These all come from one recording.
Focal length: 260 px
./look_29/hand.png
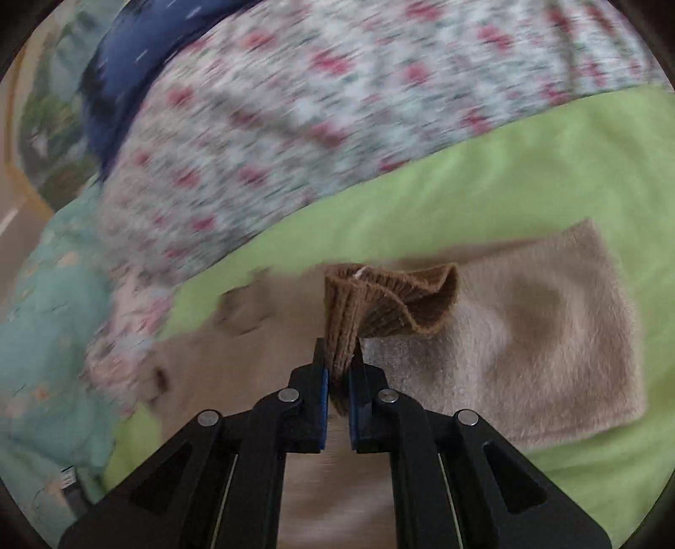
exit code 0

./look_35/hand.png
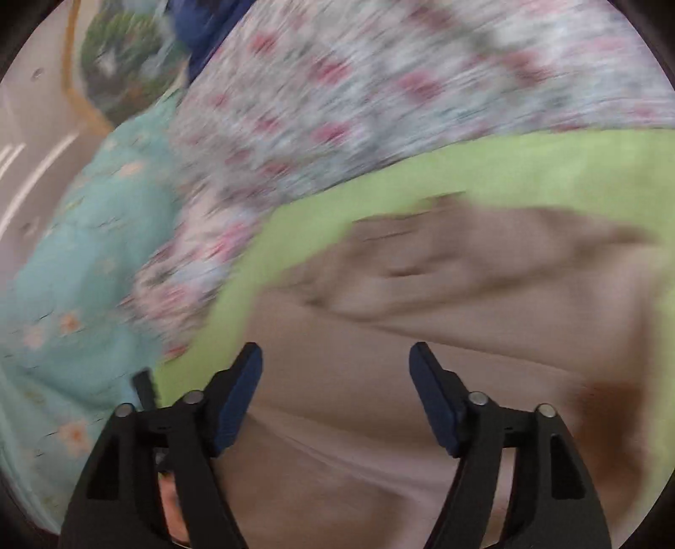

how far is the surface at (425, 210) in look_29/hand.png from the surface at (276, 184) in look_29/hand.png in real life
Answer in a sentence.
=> Taking depth into account, the surface at (276, 184) in look_29/hand.png and the surface at (425, 210) in look_29/hand.png are 23.5 centimeters apart.
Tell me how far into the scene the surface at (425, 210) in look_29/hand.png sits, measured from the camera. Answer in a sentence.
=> The distance between the lens and the surface at (425, 210) in look_29/hand.png is 26.5 centimeters.
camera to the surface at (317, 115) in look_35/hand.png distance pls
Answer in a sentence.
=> The distance from the camera to the surface at (317, 115) in look_35/hand.png comes out to 31.6 centimeters.
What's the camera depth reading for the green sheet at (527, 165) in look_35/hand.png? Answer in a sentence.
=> The green sheet at (527, 165) in look_35/hand.png sits 20.7 centimeters from the camera.
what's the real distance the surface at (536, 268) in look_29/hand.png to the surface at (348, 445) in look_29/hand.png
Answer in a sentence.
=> As the crow flies, the surface at (536, 268) in look_29/hand.png to the surface at (348, 445) in look_29/hand.png is 20.6 centimeters.
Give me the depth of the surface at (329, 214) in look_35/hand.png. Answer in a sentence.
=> The surface at (329, 214) in look_35/hand.png sits 39.2 centimeters from the camera.
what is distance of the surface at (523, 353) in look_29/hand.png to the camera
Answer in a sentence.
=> The camera is separated from the surface at (523, 353) in look_29/hand.png by 13.5 centimeters.
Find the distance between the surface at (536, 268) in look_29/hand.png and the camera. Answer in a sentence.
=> The surface at (536, 268) in look_29/hand.png is at a depth of 15.3 centimeters.
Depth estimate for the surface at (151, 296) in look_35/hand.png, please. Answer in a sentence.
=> Looking through the camera, the surface at (151, 296) in look_35/hand.png is about 49.4 centimeters away.
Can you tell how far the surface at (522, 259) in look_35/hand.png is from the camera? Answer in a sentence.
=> The surface at (522, 259) in look_35/hand.png has a depth from the camera of 16.7 centimeters.
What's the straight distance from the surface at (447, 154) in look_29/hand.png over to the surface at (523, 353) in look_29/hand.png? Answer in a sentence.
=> In the real scene, the surface at (447, 154) in look_29/hand.png and the surface at (523, 353) in look_29/hand.png are separated by 25.8 centimeters, point to point.
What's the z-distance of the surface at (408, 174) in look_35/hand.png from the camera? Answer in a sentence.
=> The depth at the surface at (408, 174) in look_35/hand.png is 31.6 centimeters.
